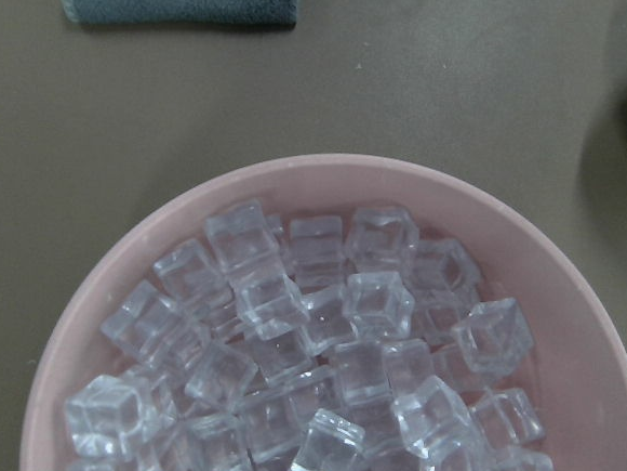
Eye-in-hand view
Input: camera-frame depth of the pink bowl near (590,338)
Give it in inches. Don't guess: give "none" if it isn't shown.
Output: 6.7
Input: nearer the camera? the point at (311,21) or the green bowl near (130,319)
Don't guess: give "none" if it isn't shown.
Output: none
